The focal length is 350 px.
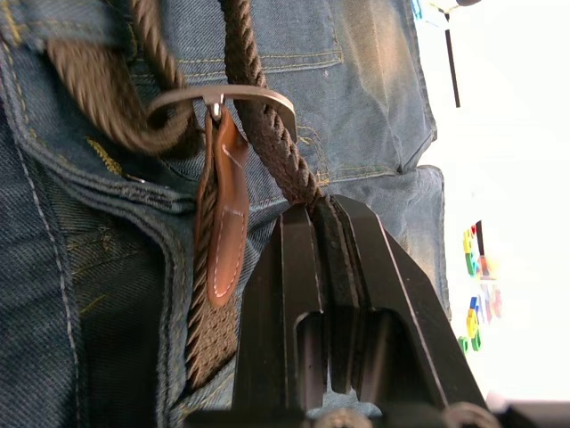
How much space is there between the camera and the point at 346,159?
284 mm

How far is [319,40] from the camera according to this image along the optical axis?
0.278m

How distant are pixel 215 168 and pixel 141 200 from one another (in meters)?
0.030

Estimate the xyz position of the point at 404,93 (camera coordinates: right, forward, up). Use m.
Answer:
(0.141, 0.410, 0.137)

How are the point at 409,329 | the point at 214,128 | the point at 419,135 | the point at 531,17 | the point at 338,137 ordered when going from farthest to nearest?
the point at 531,17
the point at 419,135
the point at 338,137
the point at 214,128
the point at 409,329

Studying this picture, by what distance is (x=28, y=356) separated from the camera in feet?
0.319

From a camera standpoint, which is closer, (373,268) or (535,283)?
(373,268)

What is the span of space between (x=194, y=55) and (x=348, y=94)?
170mm

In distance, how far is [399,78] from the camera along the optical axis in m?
0.402

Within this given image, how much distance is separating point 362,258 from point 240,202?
0.142 feet

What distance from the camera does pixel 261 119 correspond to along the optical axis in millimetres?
90

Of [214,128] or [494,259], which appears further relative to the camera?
[494,259]

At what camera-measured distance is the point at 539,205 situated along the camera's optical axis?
610mm

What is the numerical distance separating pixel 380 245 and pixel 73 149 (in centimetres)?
9.3

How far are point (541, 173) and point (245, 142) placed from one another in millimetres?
675

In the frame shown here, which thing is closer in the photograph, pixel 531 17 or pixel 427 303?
pixel 427 303

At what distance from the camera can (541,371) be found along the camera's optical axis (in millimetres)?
605

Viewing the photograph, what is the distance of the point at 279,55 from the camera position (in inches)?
9.18

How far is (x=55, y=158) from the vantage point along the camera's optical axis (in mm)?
99

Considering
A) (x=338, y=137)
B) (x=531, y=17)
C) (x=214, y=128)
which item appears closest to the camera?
(x=214, y=128)

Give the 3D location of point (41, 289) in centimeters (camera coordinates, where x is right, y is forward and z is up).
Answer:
(-7.1, 10.2, -2.3)

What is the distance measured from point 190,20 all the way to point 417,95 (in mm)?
356

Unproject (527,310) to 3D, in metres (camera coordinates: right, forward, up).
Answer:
(0.459, 0.655, -0.189)
